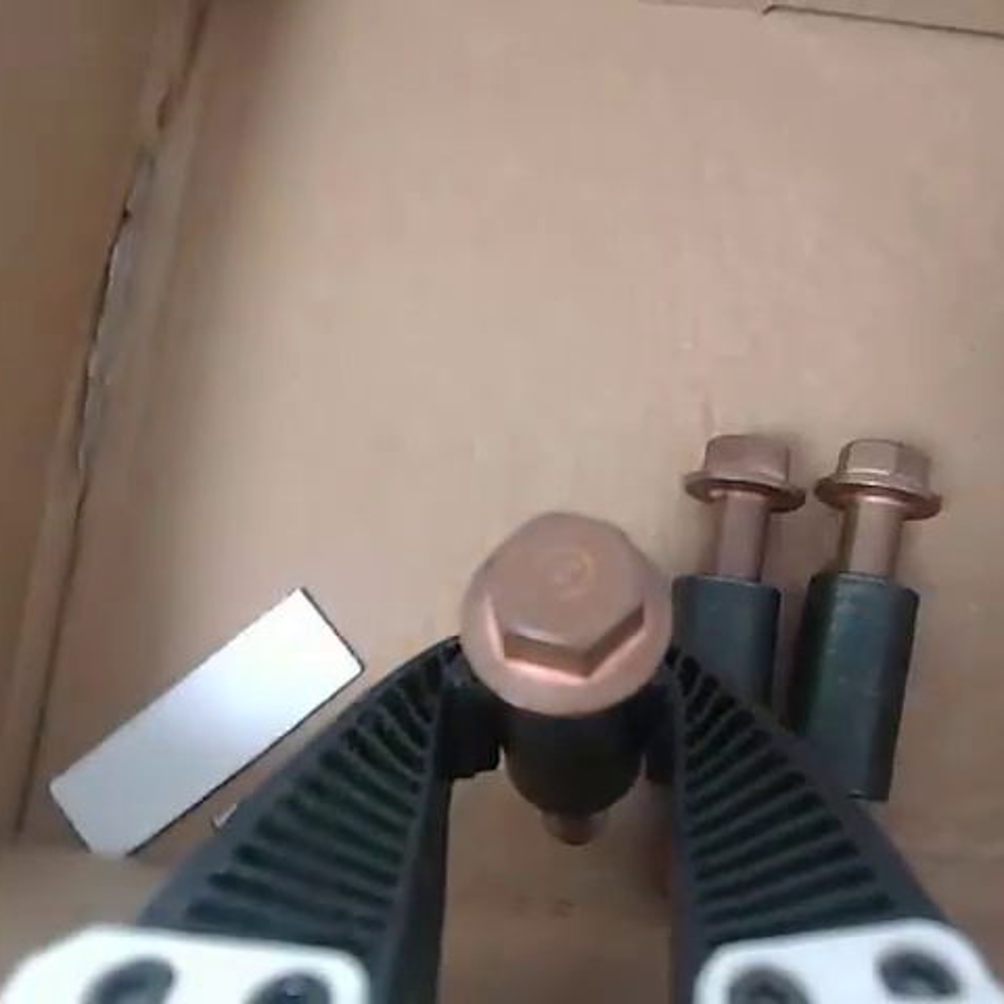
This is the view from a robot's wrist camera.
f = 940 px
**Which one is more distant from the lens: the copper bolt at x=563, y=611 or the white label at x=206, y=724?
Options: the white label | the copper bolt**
the white label

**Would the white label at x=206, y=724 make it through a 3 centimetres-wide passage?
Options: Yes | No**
Yes

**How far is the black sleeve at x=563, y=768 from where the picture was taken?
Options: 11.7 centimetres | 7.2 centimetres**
11.7 centimetres

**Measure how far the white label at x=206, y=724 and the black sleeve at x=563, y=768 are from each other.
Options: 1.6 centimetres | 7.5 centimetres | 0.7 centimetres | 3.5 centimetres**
7.5 centimetres

